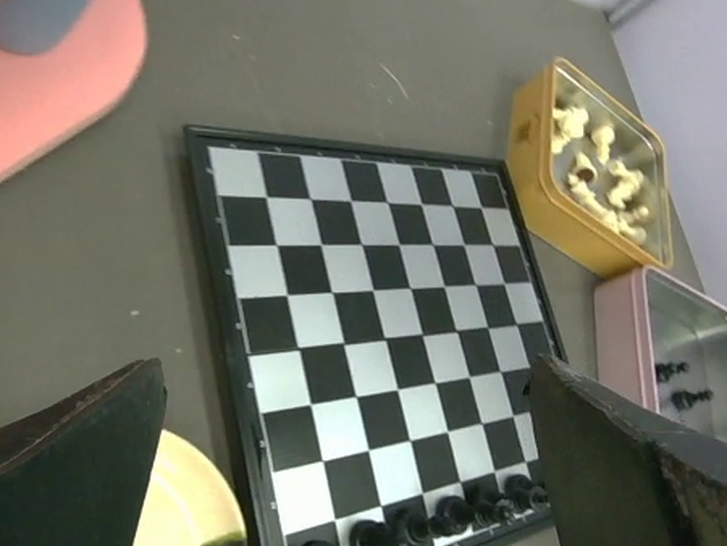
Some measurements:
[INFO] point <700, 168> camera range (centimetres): 85.5
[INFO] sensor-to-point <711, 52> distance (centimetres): 84.5
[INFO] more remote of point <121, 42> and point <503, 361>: point <503, 361>
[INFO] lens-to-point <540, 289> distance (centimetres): 56.5
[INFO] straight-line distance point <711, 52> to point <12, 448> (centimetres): 96.2
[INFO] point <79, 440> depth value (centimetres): 10.1
